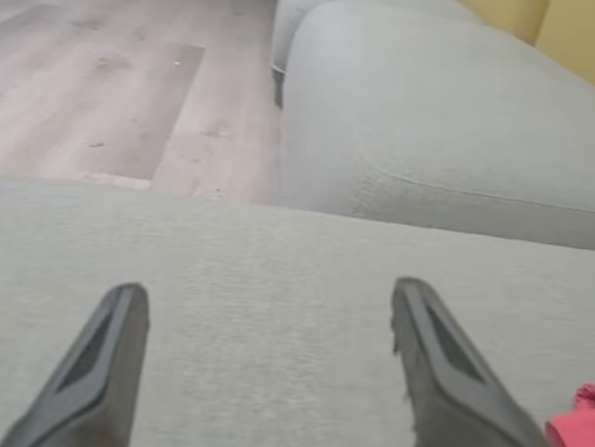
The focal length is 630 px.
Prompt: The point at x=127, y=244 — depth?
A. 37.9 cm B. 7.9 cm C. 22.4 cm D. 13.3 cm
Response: A. 37.9 cm

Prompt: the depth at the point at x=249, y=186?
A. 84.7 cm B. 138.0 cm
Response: B. 138.0 cm

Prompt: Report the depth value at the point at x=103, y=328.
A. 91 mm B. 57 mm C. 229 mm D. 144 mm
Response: A. 91 mm

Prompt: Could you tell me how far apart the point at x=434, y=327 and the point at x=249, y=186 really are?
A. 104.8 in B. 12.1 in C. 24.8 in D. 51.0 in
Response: D. 51.0 in

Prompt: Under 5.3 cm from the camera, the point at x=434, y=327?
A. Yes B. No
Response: B. No

